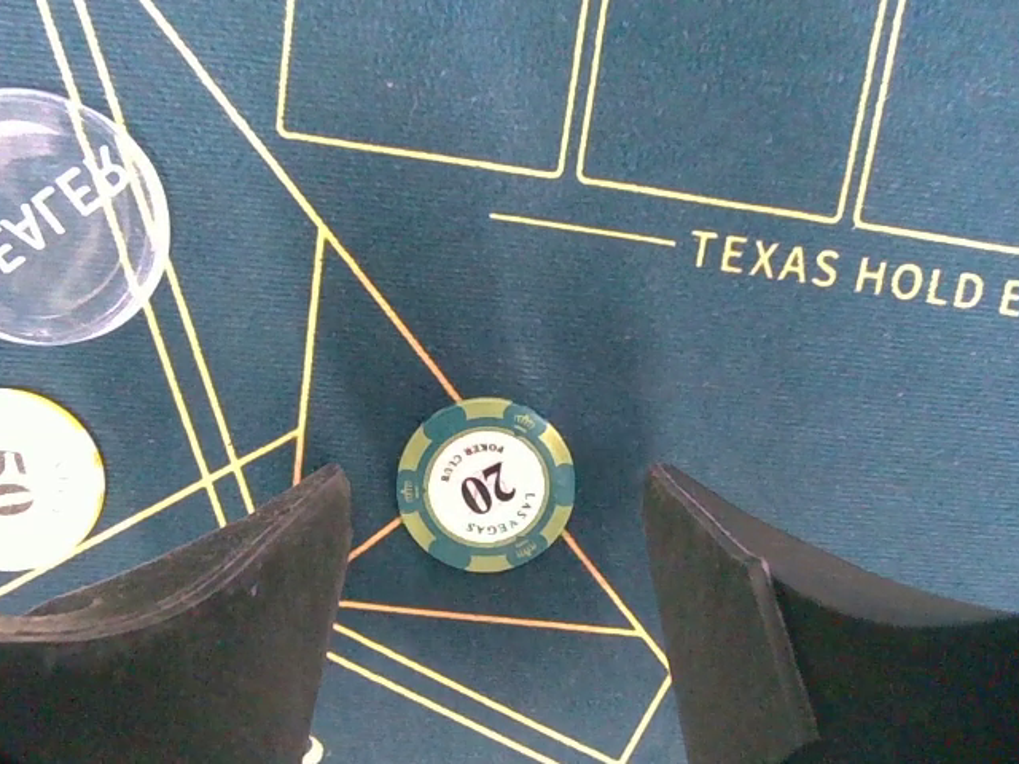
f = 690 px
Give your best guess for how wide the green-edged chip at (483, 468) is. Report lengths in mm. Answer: 40
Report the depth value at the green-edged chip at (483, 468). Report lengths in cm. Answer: 15.5
